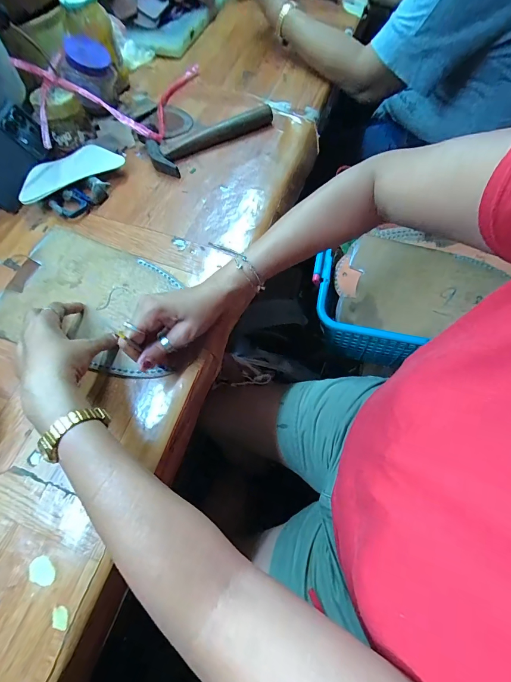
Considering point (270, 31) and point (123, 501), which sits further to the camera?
point (270, 31)

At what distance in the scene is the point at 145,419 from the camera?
1.221ft

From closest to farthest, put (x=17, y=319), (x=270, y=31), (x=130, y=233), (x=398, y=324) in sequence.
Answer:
1. (x=17, y=319)
2. (x=130, y=233)
3. (x=398, y=324)
4. (x=270, y=31)

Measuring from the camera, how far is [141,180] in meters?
0.54

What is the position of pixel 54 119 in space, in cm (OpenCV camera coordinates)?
(-32.0, -35.3, 53.0)

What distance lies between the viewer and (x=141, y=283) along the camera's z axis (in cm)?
44.2

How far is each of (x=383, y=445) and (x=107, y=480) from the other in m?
0.22

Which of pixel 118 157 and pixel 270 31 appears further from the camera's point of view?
pixel 270 31

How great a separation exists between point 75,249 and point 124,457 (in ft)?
1.11

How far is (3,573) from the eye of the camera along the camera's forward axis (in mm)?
317

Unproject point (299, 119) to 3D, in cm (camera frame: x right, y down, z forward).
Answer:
(7.4, -37.3, 56.0)

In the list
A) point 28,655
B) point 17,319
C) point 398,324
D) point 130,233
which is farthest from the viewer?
point 398,324

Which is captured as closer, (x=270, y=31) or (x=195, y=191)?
(x=195, y=191)

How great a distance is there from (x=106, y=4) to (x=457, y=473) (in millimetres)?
1029

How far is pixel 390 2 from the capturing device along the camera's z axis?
748mm

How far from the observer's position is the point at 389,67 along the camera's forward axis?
0.53 meters

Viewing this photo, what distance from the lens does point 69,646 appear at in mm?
296

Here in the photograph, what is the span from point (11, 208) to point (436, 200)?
0.60 m

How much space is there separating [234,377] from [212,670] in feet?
1.33

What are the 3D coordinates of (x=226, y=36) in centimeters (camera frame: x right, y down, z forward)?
(-6.4, -67.8, 74.0)

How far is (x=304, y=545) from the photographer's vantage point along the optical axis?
0.48 m

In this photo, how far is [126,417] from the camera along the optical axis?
0.38 metres

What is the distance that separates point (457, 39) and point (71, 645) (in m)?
0.88
